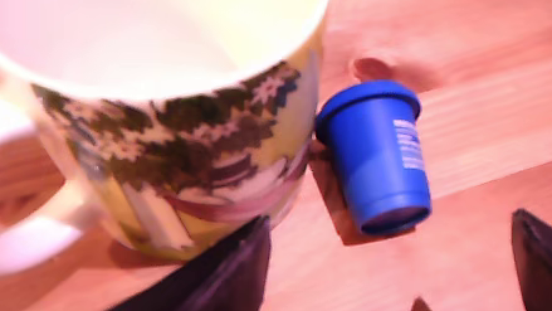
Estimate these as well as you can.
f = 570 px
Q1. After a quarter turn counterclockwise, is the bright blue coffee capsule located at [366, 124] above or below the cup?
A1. Above

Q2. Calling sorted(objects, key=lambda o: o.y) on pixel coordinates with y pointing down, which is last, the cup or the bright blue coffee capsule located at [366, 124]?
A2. The bright blue coffee capsule

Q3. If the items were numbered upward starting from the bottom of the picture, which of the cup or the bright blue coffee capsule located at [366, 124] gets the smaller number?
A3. The bright blue coffee capsule

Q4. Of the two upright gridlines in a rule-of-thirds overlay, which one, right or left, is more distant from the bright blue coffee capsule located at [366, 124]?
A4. Left

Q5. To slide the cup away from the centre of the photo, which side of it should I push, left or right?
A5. Right

